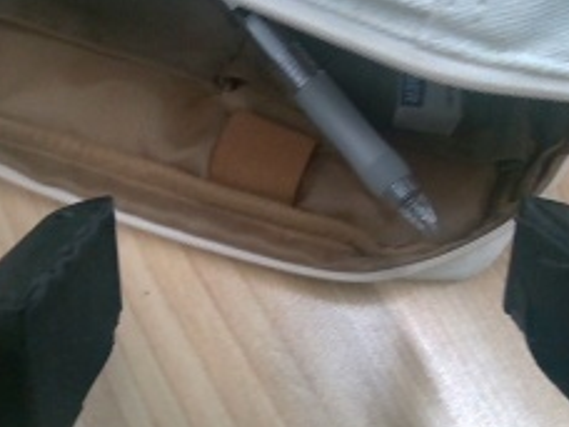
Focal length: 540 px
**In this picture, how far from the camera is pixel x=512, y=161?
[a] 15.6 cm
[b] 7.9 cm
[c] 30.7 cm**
[a] 15.6 cm

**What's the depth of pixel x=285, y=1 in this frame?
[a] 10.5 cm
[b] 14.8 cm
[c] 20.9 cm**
[a] 10.5 cm

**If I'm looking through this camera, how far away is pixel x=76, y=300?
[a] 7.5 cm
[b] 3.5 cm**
[a] 7.5 cm

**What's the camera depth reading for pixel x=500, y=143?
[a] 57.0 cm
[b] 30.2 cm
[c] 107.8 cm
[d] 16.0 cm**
[d] 16.0 cm

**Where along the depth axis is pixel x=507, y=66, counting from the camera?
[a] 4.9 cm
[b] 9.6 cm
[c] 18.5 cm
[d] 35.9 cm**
[b] 9.6 cm

